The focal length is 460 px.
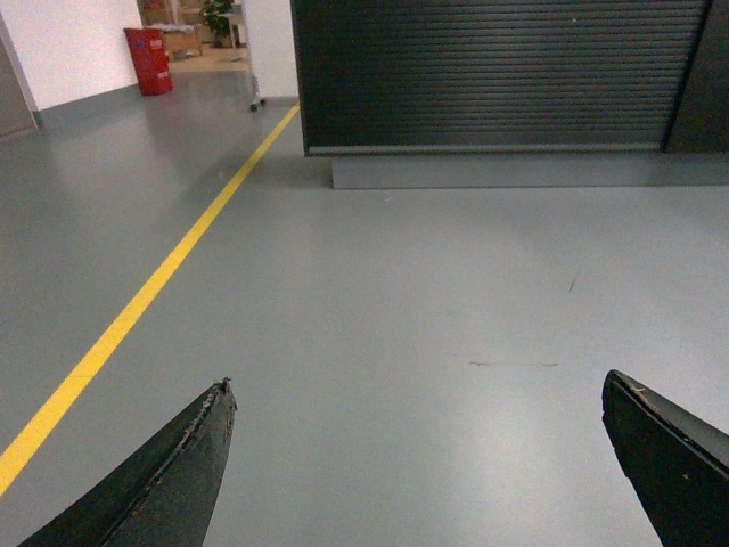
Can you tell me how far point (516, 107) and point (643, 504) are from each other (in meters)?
1.708

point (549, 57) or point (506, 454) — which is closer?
point (506, 454)

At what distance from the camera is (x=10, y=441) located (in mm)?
819

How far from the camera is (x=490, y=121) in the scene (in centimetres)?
162.2

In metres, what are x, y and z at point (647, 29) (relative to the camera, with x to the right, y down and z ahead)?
(0.881, -0.825, 1.472)

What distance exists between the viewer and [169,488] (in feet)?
0.243

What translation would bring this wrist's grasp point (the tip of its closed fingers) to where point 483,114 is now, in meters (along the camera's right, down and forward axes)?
(0.372, -0.619, 1.511)

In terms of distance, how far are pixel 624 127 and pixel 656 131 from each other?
0.390 feet

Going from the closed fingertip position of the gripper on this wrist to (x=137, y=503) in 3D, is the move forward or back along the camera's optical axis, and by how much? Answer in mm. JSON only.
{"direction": "back", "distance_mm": 33}

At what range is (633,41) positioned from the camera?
4.901 feet

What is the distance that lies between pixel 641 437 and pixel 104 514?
3.59 inches

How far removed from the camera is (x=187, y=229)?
5.206 feet

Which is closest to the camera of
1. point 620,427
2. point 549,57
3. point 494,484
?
point 620,427

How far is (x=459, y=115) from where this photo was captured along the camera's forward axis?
1612 mm

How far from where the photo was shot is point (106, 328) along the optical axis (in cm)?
111.1

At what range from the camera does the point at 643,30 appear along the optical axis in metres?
1.475

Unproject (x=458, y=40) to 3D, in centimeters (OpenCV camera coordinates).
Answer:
(27.3, -80.1, 150.0)

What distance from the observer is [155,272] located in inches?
52.37

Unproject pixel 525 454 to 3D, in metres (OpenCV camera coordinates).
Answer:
(0.259, 0.295, 0.785)

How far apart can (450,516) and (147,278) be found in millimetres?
1051

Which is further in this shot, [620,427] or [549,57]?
[549,57]

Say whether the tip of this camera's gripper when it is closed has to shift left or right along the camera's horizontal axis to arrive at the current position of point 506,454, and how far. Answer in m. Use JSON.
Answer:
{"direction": "right", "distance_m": 0.217}

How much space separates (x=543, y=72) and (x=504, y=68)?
5.38 inches

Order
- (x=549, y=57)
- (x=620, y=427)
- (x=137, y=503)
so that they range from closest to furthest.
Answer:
(x=137, y=503) → (x=620, y=427) → (x=549, y=57)

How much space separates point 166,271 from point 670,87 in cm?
176.0

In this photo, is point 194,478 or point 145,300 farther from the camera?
point 145,300

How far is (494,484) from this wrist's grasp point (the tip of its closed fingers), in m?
0.729
